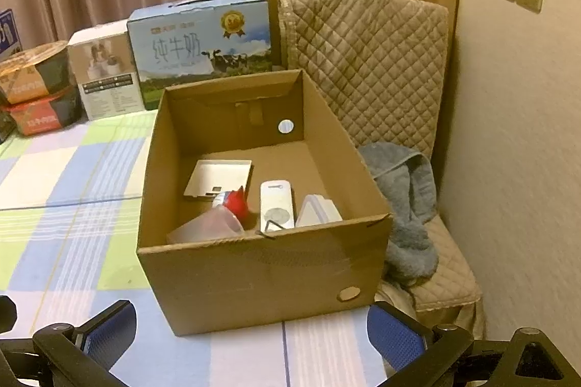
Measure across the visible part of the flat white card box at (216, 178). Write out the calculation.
True span ≈ 8.9 cm
Edge pixels: (189, 178), (248, 178)
Apparent span = 248 - 189 = 59 px
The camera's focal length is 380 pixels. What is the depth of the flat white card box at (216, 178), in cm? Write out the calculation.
Distance = focal length × true span / apparent span = 380 × 8.9 / 59 = 57.3 cm
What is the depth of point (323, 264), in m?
0.326
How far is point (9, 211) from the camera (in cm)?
56.9
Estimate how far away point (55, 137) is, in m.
0.735
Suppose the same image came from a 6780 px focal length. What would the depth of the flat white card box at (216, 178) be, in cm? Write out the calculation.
Distance = focal length × true span / apparent span = 6780 × 8.9 / 59 = 1022.7 cm
